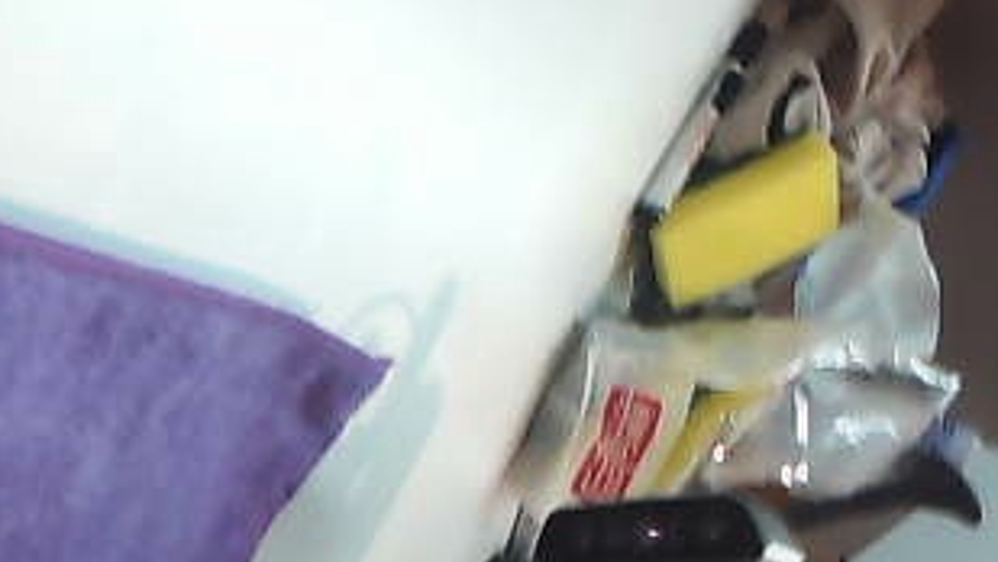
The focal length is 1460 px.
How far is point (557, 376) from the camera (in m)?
0.803
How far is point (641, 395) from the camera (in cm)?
77.4
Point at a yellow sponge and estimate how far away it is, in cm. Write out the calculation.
Location: (770, 208)
Edge pixels: (656, 267), (838, 176)
Size in the image = √((838 − 656)² + (267 − 176)²) = 203 px
Physical size ≈ 11.0 cm
Distance = focal length × physical size / size in the image = 1460 × 11.0 / 203 = 79.1 cm
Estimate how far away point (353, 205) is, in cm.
37.2
